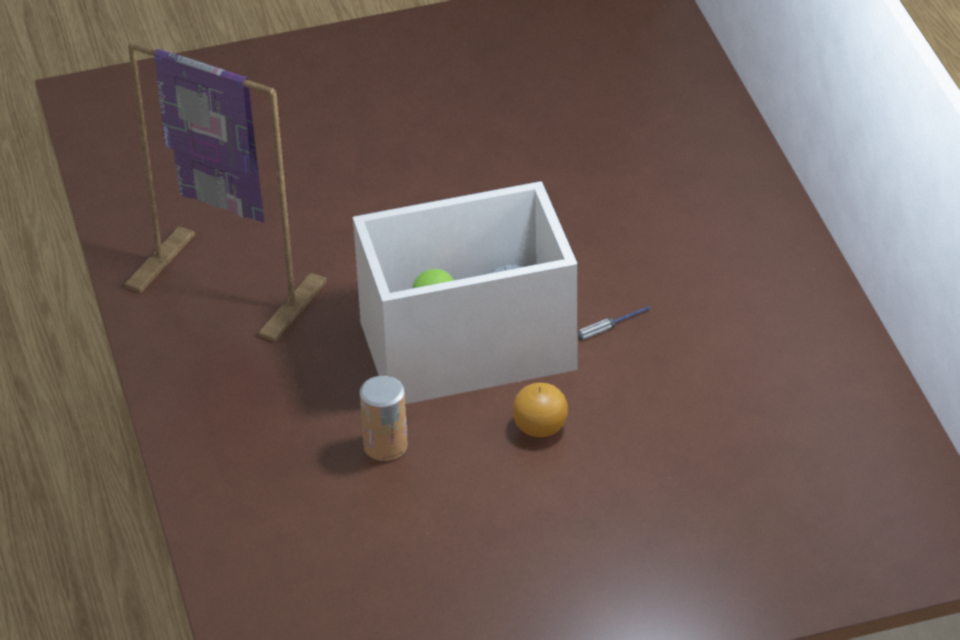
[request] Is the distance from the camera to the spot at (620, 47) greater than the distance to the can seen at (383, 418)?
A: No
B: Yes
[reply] B: Yes
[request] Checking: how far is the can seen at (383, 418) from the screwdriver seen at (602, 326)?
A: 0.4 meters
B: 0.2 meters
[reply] A: 0.4 meters
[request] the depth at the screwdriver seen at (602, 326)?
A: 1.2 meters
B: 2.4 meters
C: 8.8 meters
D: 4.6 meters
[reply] D: 4.6 meters
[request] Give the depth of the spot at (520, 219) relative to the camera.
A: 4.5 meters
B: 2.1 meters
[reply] A: 4.5 meters
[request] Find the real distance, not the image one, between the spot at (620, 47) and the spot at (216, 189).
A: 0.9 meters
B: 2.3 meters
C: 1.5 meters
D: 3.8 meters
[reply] A: 0.9 meters
